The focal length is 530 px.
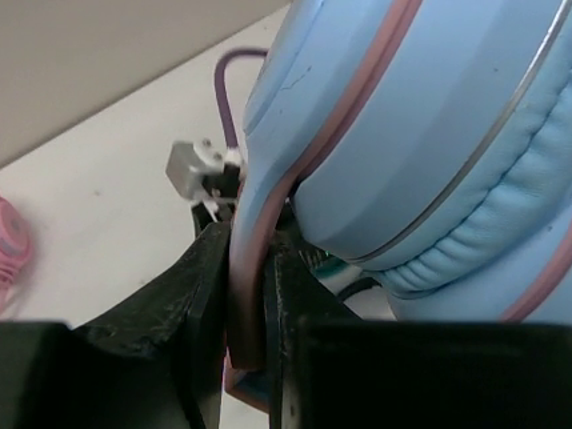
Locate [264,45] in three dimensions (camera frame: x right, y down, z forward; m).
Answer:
(-0.038, -0.299, 0.911)

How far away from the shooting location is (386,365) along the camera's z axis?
1.31 inches

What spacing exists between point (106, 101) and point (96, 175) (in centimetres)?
14.8

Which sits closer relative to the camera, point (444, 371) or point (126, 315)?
point (444, 371)

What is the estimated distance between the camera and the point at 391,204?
3.70 inches

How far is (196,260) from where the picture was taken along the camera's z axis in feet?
0.377

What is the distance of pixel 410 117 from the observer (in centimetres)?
8.5

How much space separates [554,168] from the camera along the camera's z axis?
0.287ft

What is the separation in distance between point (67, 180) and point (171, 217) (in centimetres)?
17.5

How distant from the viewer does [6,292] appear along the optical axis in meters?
0.632

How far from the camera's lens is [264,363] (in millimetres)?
125

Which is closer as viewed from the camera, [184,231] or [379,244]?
[379,244]

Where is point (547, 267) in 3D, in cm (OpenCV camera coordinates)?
(4.7, 0.9, 9.6)

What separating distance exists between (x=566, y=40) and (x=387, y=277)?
5.6cm

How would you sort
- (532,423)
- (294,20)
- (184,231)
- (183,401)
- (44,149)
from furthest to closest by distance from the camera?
(44,149), (184,231), (294,20), (183,401), (532,423)

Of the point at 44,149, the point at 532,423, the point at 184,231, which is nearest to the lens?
the point at 532,423

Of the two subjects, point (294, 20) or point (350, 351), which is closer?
point (350, 351)

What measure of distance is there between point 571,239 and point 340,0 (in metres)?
0.059

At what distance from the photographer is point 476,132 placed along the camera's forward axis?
84mm

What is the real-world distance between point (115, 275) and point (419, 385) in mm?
655

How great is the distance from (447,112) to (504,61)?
0.011 meters

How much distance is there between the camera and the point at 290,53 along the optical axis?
9.4 cm

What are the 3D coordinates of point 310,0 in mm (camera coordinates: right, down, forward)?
(4, -38, 91)
